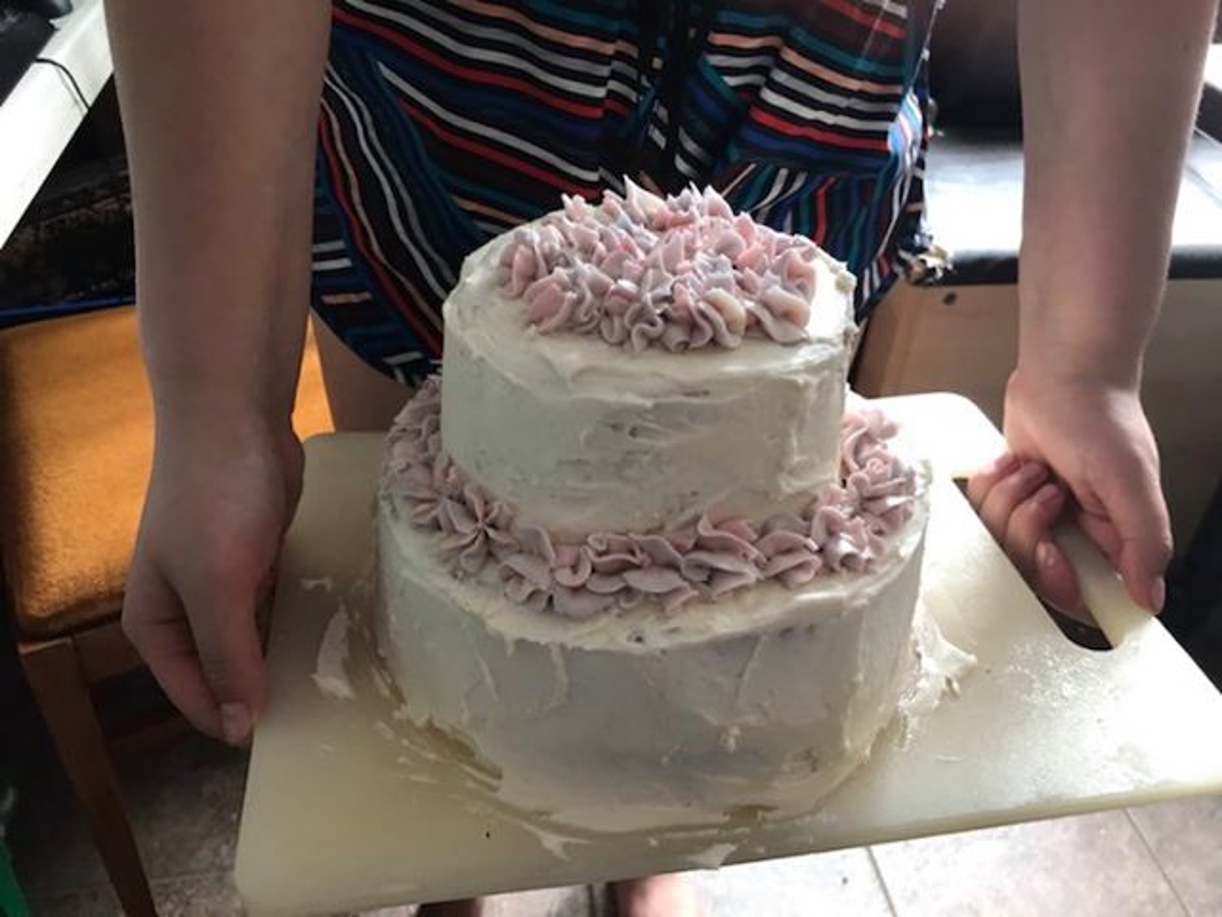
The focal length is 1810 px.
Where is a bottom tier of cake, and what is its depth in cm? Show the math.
Location: (652, 686)
Edge pixels: (392, 671), (900, 694)
Apparent size = √((900 - 392)² + (694 - 671)²) = 509 px
Physical size ≈ 18.7 cm
Depth = focal length × physical size / apparent size = 1810 × 18.7 / 509 = 66.5 cm
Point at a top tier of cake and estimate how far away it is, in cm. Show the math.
Location: (644, 392)
Edge pixels: (445, 388), (842, 377)
Apparent size = √((842 - 445)² + (388 - 377)²) = 397 px
Physical size ≈ 14.2 cm
Depth = focal length × physical size / apparent size = 1810 × 14.2 / 397 = 64.7 cm
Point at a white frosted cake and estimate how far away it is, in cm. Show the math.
Location: (648, 520)
Edge pixels: (631, 188), (676, 824)
Apparent size = √((676 - 631)² + (824 - 188)²) = 638 px
Physical size ≈ 23.1 cm
Depth = focal length × physical size / apparent size = 1810 × 23.1 / 638 = 65.5 cm
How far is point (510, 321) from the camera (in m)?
0.656
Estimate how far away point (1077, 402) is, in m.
0.773
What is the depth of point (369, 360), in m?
0.818
